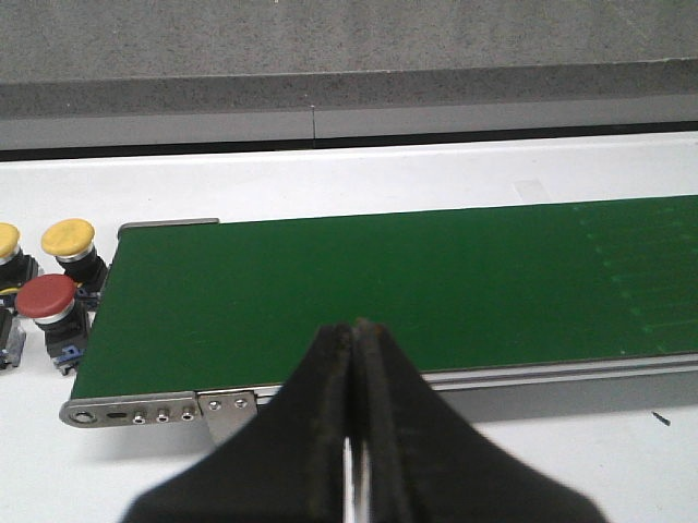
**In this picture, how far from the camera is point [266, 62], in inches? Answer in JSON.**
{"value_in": 22.1}

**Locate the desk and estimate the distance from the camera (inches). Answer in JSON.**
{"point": [327, 181], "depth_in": 22.6}

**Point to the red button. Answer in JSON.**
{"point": [46, 300]}

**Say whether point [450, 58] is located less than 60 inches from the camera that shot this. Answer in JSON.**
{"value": true}

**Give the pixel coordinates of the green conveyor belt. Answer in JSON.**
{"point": [383, 295]}

